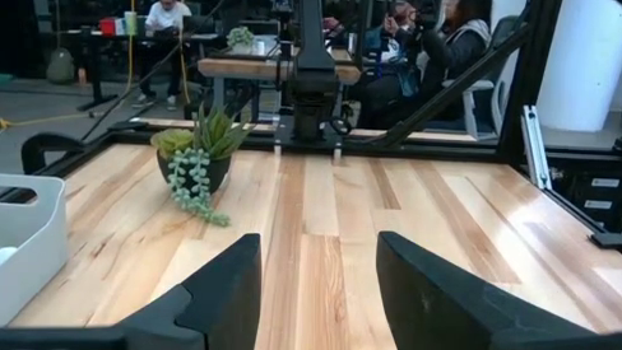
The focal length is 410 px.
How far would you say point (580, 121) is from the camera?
12.077 feet

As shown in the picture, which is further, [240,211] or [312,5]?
[312,5]

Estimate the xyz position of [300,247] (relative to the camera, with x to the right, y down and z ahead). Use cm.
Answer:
(-1.3, 8.0, 45.4)

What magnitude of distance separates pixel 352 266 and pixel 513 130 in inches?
18.32

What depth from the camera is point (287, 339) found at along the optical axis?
12.73 inches

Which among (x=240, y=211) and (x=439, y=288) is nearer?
(x=439, y=288)

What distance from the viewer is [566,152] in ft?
2.524

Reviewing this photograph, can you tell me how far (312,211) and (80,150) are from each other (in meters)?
0.414

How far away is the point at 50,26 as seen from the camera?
377.2cm

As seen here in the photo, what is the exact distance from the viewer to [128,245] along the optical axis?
1.415 feet

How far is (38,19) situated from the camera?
147.29 inches

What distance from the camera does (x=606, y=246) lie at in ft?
1.621

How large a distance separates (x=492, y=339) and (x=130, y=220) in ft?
1.609

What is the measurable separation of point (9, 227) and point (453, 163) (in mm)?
667

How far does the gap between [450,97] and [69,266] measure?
624mm

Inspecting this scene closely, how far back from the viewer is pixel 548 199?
62.3 centimetres

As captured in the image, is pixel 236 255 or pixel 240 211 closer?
pixel 236 255

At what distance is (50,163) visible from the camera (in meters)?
0.646

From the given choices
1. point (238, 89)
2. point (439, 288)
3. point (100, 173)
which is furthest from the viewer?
point (238, 89)

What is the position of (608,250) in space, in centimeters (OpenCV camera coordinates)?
(34.4, 8.7, 49.5)

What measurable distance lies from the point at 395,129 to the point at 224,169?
0.356 m

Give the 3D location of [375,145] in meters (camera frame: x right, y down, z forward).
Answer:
(0.117, -0.053, 0.768)

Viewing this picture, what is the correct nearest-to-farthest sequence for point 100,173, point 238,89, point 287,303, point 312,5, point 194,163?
point 287,303 → point 194,163 → point 100,173 → point 312,5 → point 238,89
